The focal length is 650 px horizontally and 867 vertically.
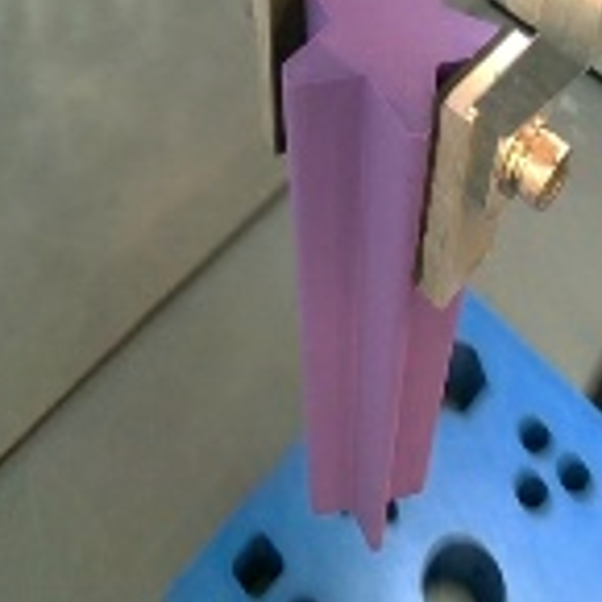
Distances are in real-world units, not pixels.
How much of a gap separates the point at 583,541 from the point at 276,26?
28.3 centimetres

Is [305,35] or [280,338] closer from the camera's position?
[305,35]

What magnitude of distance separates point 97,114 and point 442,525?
298 mm

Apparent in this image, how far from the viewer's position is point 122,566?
388mm

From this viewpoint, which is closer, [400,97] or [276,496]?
[400,97]

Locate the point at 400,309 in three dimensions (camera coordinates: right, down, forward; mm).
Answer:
(23, 1, 150)

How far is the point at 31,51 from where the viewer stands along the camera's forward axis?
42.0 centimetres

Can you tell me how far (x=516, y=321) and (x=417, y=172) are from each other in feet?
1.193

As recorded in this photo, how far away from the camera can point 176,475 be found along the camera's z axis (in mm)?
414

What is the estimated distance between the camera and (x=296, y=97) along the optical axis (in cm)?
13.0

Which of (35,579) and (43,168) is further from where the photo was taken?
(43,168)

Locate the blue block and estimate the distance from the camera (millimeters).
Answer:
(234, 562), 339 millimeters

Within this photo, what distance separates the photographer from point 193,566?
0.337 m

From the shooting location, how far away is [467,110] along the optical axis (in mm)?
113

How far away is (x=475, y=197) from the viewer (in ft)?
0.397

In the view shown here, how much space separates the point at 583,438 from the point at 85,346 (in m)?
0.320

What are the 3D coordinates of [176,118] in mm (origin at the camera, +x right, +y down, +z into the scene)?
(-89, -99, 474)

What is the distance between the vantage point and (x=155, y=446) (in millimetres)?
423
